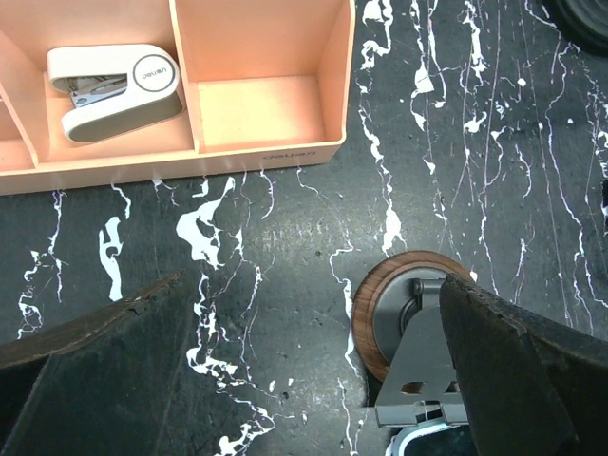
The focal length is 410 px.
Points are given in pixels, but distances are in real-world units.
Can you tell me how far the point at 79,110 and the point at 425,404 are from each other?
0.845 ft

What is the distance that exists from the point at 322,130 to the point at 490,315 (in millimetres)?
198

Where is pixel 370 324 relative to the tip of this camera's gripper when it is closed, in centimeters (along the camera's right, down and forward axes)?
(3.8, 4.2, 11.1)

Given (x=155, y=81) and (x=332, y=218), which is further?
(x=332, y=218)

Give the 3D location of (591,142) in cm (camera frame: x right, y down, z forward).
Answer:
(22.3, -6.6, 30.7)

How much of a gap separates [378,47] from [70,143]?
0.208 meters

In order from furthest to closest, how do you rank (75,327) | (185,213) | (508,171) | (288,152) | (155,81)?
(508,171)
(185,213)
(288,152)
(155,81)
(75,327)

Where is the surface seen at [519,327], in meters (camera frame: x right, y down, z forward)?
(0.049, 0.022, 0.090)

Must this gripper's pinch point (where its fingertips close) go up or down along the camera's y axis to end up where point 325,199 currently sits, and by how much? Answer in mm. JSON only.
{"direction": "up", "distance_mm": 38}

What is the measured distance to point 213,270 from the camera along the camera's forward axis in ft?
0.852

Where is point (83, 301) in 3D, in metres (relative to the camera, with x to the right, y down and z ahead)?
(-0.131, 0.044, 0.248)

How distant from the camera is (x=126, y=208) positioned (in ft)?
0.842

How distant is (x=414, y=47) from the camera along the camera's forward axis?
0.294 meters

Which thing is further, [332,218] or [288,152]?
[332,218]

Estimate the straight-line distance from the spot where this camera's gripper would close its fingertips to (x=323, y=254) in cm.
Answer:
12.1

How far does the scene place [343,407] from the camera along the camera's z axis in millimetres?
262

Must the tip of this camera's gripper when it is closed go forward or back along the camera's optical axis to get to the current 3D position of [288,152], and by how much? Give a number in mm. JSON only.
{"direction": "forward", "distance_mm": 92}

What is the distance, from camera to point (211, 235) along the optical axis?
0.262 metres

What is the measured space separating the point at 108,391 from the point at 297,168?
201mm

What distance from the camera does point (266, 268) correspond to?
0.264m

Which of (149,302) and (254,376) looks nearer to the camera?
(149,302)

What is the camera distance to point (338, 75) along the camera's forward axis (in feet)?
0.746

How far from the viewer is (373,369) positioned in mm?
261

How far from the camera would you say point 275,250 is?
0.266 m

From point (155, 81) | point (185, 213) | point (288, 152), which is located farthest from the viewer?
point (185, 213)

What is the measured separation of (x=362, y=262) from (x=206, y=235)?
102mm

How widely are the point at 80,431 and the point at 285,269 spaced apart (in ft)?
0.618
